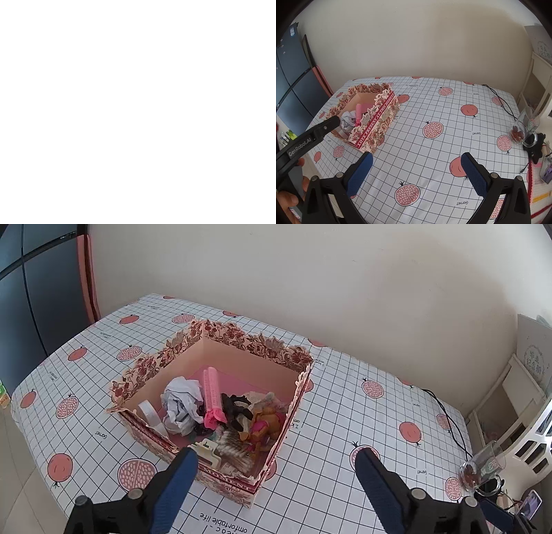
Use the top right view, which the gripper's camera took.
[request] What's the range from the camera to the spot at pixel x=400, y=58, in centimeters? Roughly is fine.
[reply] Approximately 58 cm.
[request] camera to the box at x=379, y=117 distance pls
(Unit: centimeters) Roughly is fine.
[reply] Approximately 32 cm.
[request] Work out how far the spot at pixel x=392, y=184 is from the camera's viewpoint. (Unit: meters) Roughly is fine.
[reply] Approximately 0.25 m.
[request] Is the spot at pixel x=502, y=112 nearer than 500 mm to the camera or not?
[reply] Yes.
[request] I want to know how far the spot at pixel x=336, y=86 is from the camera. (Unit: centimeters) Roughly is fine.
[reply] Approximately 114 cm.
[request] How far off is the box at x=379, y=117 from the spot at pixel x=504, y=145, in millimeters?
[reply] Approximately 421 mm.
